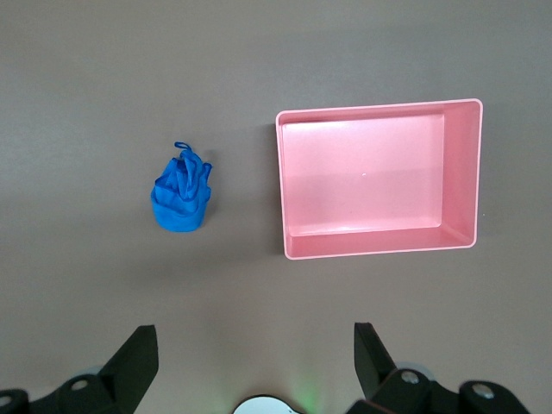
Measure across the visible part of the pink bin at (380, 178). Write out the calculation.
Real size: about 33.5 cm
Edges: (280, 185), (478, 173)
Apparent size = sqrt((478 - 280)^2 + (185 - 173)^2) = 198 px
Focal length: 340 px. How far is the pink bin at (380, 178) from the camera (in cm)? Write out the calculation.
Distance = focal length * real size / apparent size = 340 * 33.5 / 198 = 57.5 cm
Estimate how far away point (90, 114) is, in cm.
60.7
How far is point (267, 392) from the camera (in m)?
0.720
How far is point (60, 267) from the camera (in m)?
0.666
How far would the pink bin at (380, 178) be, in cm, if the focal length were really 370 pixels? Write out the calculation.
Distance = focal length * real size / apparent size = 370 * 33.5 / 198 = 62.6 cm
